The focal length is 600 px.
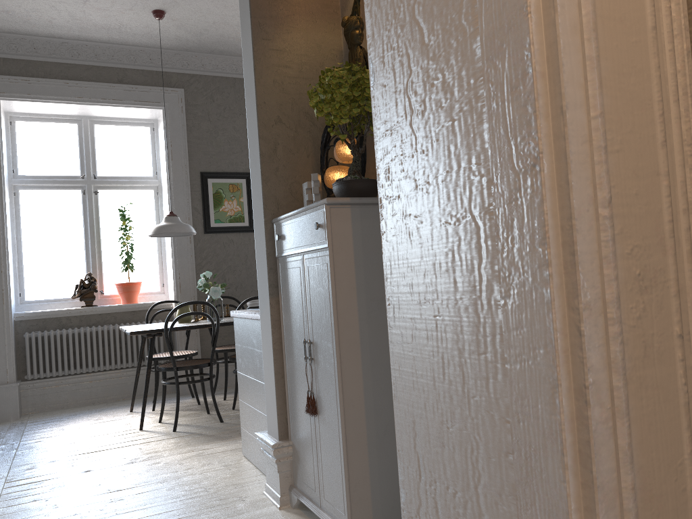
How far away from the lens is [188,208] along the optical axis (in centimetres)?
585

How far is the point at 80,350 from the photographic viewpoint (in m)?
5.57

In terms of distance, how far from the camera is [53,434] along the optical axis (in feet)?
14.5

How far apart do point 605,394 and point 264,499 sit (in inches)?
97.7

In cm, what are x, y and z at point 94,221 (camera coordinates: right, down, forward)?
(-270, -37, 583)

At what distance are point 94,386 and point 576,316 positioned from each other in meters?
5.81

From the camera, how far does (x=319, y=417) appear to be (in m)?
2.35

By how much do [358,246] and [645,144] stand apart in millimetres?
1595

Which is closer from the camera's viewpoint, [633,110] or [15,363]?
[633,110]

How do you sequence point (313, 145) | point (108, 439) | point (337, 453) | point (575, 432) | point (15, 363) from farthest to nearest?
1. point (15, 363)
2. point (108, 439)
3. point (313, 145)
4. point (337, 453)
5. point (575, 432)

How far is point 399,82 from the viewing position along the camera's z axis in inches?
34.2

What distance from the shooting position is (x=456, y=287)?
0.77 metres

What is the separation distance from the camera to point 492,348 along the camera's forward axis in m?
0.71

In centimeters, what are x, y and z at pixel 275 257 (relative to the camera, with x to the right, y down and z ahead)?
(-44, -1, 273)

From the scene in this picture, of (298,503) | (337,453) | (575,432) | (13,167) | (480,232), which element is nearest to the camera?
(575,432)

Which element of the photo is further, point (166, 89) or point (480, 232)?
point (166, 89)

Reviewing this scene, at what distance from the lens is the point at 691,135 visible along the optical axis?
68 centimetres

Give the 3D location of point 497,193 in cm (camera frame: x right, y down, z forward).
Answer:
(14, -8, 69)

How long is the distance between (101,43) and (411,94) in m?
5.52

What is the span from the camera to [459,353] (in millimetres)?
770

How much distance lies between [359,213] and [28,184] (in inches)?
183

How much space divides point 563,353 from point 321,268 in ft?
5.52

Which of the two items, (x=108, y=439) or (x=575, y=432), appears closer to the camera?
(x=575, y=432)
